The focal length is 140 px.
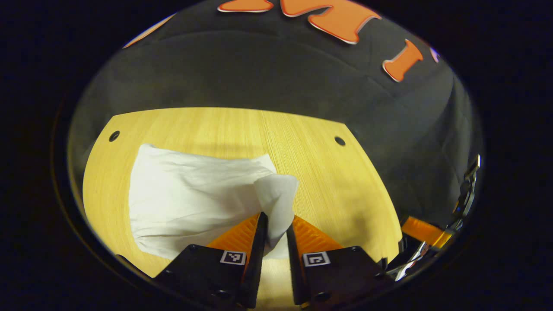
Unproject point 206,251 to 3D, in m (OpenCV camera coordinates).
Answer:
(-0.041, 0.063, 0.056)

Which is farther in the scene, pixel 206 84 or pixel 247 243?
pixel 206 84

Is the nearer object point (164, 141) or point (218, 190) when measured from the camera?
point (218, 190)

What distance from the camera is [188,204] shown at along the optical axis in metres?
0.190

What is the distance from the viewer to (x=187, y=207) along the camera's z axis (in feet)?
0.611

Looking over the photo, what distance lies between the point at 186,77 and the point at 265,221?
0.407 m

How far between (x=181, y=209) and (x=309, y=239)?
21.1 centimetres

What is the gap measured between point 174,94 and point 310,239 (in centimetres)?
46.8

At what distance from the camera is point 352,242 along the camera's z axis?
0.890 feet

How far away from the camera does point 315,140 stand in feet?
1.533

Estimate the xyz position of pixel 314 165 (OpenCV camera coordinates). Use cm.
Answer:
(11.4, 2.4, 40.0)

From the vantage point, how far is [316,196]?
1.092 ft

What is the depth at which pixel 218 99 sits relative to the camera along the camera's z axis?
354 millimetres

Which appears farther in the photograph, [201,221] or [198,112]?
[198,112]

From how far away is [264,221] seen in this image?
4.60 inches

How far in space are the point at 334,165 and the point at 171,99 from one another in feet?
1.891

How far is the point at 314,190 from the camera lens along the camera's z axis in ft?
1.124

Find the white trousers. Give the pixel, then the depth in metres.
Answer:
(181,203), 0.188 metres
